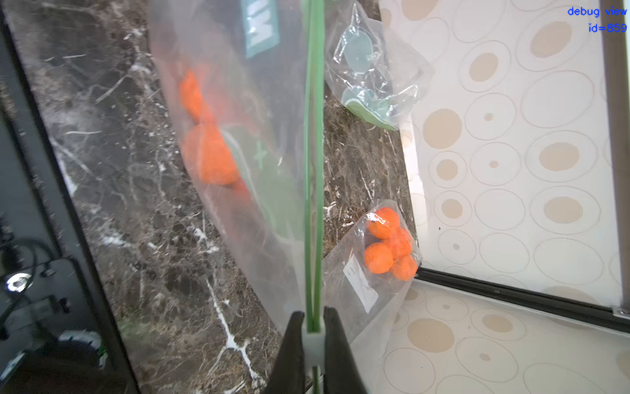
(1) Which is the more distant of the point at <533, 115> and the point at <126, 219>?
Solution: The point at <533, 115> is further away.
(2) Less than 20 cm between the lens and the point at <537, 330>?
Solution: No
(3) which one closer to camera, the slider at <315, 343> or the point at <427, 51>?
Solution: The slider at <315, 343> sits closer.
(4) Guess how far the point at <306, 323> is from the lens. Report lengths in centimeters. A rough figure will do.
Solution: Roughly 8 cm.
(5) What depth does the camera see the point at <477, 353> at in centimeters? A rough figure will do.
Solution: It's about 47 cm away.
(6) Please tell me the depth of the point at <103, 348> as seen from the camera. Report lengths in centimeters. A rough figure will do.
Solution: Estimated at 24 cm.
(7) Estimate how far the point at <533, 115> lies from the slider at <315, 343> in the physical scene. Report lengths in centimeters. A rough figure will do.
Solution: Straight line: 67 cm.
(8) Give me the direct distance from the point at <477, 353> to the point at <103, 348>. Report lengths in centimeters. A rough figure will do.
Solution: Estimated: 65 cm.
